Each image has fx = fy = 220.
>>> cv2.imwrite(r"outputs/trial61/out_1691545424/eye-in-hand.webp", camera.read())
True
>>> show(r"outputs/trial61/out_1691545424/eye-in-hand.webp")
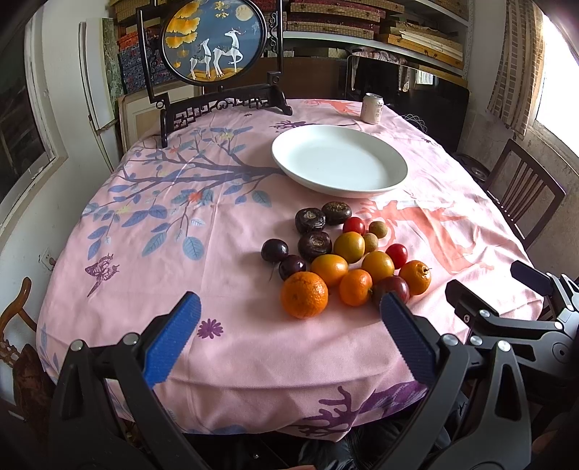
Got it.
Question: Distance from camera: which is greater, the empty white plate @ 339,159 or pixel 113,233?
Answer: The empty white plate @ 339,159 is the more distant one.

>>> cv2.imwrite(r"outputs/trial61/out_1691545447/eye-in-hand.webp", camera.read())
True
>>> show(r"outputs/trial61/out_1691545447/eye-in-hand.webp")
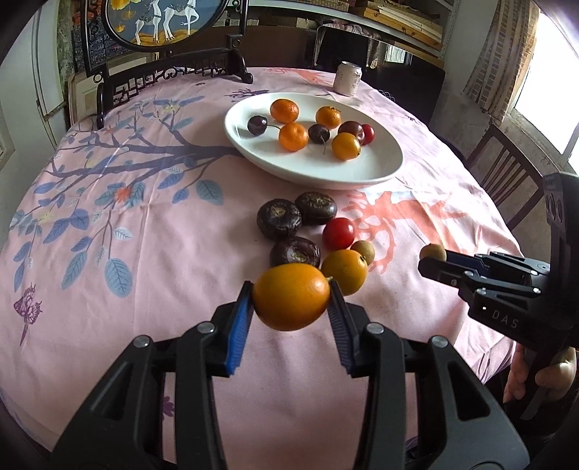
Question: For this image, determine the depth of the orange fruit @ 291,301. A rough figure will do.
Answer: Maybe 10 cm.

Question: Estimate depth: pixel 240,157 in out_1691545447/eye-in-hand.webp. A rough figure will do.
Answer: Close to 26 cm.

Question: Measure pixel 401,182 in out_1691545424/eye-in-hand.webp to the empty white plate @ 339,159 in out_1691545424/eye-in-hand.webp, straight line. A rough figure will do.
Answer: Somewhere around 14 cm.

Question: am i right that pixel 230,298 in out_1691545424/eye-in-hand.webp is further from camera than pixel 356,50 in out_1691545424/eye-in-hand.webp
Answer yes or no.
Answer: no

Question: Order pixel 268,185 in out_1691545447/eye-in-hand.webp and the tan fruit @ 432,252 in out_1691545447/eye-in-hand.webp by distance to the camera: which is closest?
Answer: the tan fruit @ 432,252 in out_1691545447/eye-in-hand.webp

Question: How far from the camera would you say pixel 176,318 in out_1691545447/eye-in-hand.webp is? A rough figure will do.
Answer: Somewhere near 14 cm.

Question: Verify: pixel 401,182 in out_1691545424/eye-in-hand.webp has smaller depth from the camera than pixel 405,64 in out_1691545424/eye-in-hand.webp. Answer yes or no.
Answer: yes

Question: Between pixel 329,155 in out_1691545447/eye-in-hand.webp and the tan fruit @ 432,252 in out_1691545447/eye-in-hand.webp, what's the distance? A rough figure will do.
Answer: 18 cm or so.

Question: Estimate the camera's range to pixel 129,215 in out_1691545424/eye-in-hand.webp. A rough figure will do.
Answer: 31 cm.

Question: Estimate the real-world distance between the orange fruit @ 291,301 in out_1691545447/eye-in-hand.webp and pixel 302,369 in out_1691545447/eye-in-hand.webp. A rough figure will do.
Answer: Estimated: 8 cm.

